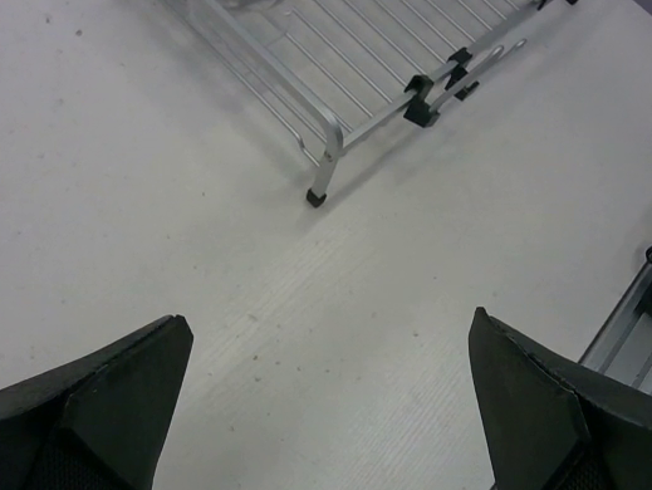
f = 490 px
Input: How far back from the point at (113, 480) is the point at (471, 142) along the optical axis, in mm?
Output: 353mm
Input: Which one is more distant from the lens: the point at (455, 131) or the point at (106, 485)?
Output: The point at (455, 131)
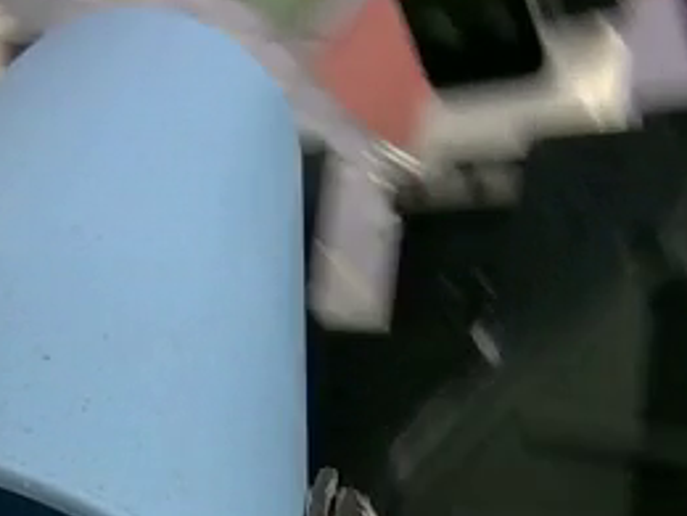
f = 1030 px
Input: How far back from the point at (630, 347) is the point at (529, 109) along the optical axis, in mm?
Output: 73mm
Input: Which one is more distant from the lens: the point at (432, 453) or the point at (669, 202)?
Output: The point at (669, 202)
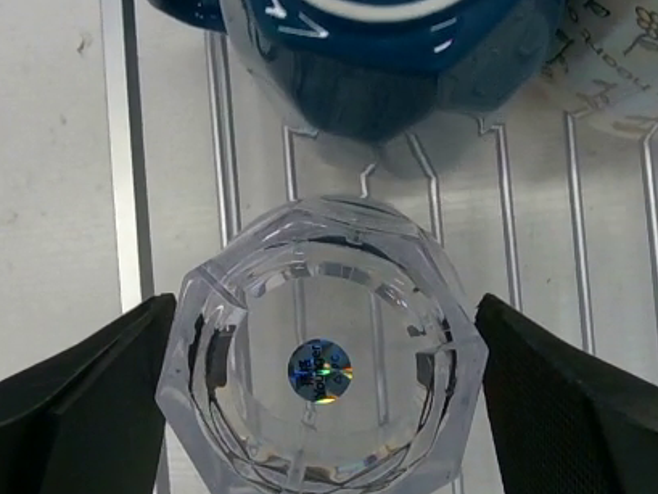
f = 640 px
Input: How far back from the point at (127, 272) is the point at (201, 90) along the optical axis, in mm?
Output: 99mm
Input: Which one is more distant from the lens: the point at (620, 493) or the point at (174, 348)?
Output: The point at (174, 348)
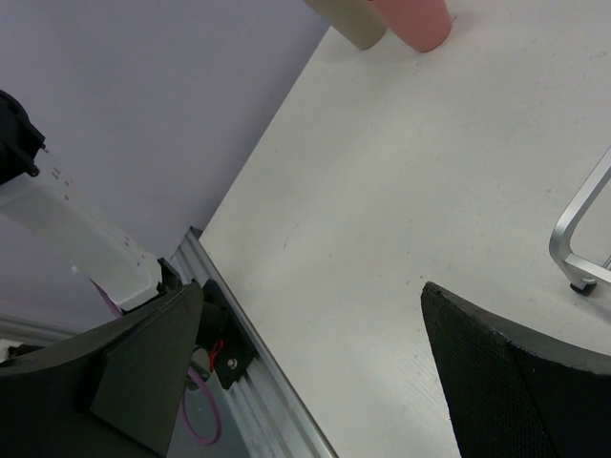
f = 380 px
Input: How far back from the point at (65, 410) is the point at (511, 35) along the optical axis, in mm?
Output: 340mm
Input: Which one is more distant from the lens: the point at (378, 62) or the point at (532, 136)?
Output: The point at (378, 62)
